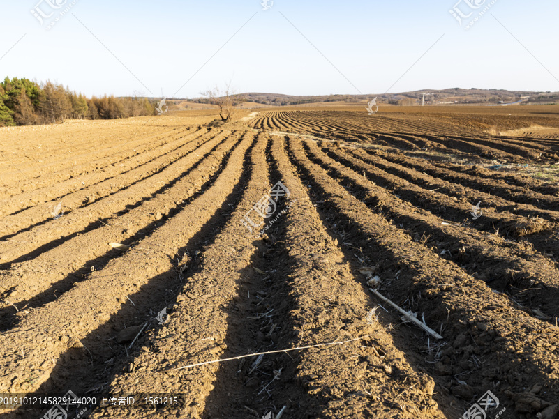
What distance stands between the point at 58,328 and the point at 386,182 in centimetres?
845

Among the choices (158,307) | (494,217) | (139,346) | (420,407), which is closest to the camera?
(420,407)

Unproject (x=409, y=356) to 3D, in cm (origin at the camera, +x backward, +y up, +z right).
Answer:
(-302, -135, 119)

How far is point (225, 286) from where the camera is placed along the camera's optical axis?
13.0 feet

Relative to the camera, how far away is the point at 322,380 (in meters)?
2.51

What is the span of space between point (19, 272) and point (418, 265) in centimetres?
515

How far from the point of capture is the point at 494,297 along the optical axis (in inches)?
144

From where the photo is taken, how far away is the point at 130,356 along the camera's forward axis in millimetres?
2830

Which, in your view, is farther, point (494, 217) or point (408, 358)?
point (494, 217)

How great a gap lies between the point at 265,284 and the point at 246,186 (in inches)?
198

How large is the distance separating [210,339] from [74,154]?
46.5 feet

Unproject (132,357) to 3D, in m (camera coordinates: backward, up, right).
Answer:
(-2.78, -1.29, -1.29)

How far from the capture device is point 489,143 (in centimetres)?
1676

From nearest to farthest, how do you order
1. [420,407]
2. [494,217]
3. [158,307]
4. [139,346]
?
[420,407] < [139,346] < [158,307] < [494,217]

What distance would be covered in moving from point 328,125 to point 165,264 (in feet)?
100.0

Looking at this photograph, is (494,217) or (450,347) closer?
(450,347)

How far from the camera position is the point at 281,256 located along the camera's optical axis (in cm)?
504

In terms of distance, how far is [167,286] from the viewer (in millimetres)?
4241

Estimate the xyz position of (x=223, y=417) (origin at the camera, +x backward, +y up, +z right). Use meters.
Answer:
(-2.38, -1.54, -0.41)

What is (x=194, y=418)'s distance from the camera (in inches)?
88.2

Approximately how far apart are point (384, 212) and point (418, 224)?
1004mm

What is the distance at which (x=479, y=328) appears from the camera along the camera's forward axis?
311 cm

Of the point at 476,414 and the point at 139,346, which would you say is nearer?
the point at 476,414
